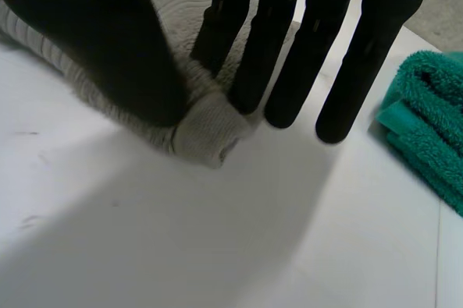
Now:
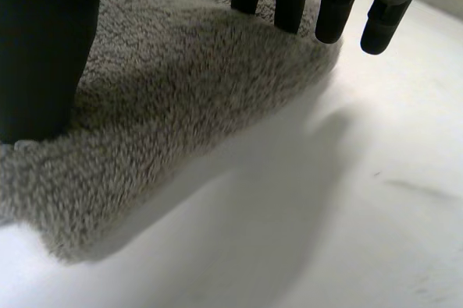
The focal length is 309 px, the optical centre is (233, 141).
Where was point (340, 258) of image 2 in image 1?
out of view
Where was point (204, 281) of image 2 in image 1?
out of view
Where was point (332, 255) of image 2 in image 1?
out of view
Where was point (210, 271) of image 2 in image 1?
out of view
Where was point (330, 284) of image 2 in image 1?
out of view
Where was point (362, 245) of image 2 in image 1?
out of view
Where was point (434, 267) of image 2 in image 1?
out of view
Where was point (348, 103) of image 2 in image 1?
out of view
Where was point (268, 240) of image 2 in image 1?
out of view
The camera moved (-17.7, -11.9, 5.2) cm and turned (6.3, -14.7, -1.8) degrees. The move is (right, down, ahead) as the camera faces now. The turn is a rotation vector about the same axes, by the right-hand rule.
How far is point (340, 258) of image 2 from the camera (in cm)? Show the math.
Match in image 1: out of view, so can't triangulate
Depth by eye ≈ 12.3 cm
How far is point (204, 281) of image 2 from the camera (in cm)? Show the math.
Match in image 1: out of view, so can't triangulate
Depth by eye ≈ 10.6 cm
